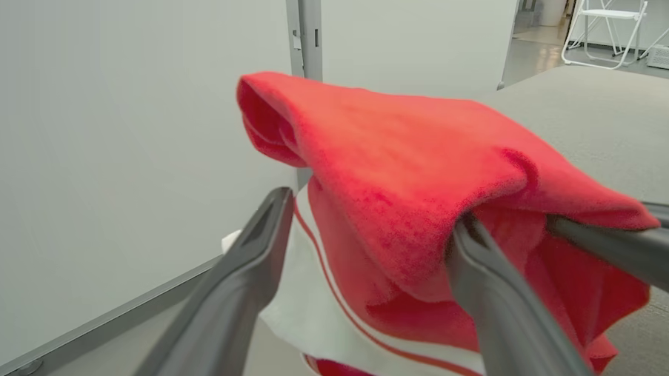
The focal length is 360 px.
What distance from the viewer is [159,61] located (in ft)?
1.959

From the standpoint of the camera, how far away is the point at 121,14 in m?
0.540

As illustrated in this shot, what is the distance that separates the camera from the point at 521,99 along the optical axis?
77.9 centimetres

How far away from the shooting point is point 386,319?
4.95 inches

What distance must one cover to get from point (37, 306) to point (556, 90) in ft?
3.702

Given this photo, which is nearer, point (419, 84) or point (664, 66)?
point (419, 84)

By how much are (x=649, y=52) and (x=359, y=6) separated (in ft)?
10.224

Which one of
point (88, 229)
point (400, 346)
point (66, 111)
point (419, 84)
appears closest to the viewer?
point (400, 346)

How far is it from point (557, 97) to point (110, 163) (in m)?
0.894

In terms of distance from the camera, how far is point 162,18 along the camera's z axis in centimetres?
57.8

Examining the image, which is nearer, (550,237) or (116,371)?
(550,237)

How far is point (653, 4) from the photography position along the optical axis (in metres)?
2.645

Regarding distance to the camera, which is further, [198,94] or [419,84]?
[419,84]

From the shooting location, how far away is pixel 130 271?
0.685 m

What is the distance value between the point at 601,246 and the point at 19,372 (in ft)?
3.002

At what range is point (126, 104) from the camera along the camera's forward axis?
1.925ft

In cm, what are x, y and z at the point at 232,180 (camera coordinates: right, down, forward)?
(-21.1, -1.4, 76.3)

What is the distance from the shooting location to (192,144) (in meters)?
0.681

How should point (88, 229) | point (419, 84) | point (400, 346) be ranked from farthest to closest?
1. point (419, 84)
2. point (88, 229)
3. point (400, 346)

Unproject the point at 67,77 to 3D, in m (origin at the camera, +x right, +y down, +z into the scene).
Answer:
(-0.377, -0.157, 0.525)

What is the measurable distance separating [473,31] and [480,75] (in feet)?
0.580

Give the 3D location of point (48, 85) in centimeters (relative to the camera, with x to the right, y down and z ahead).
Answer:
(-39.6, -14.2, 51.3)

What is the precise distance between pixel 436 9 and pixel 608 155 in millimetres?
661
